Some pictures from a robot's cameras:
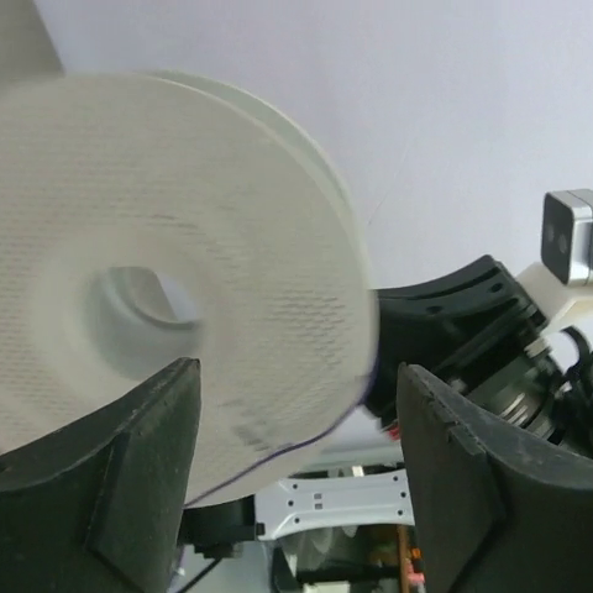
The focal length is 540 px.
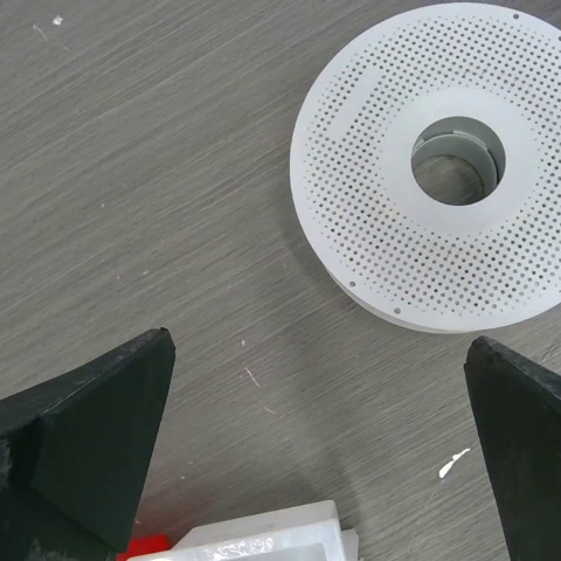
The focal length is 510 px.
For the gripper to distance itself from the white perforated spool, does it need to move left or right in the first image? right
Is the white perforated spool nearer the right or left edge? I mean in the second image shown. right
